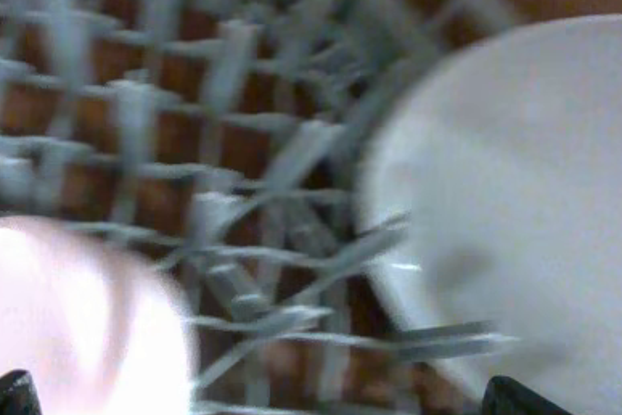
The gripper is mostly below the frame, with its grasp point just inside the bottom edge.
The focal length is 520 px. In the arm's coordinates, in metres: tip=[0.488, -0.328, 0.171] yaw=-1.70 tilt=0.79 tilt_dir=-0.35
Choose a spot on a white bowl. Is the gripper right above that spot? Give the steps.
White bowl: pixel (569, 156)
Spot straight below the gripper: (175, 395)
Error right in the image ≈ 0.178 m
Error up in the image ≈ 0.111 m
Image right, in the arm's axes = (cos(yaw), sin(yaw)) = (cos(-1.70), sin(-1.70)) = (-0.129, -0.992)
Image up, in the arm's axes = (-sin(yaw), cos(yaw)) = (0.992, -0.129)
Move = error right × image right + error up × image up = 0.178 × (-0.129, -0.992) + 0.111 × (0.992, -0.129) = (0.087, -0.191) m
New position = tip + move = (0.488, -0.328) + (0.087, -0.191) = (0.575, -0.519) m
Distance to move = √(0.087² + (-0.191)²) = 0.210 m
Lined up (within 0.02 m)? 0.210 ≥ 0.02, so no
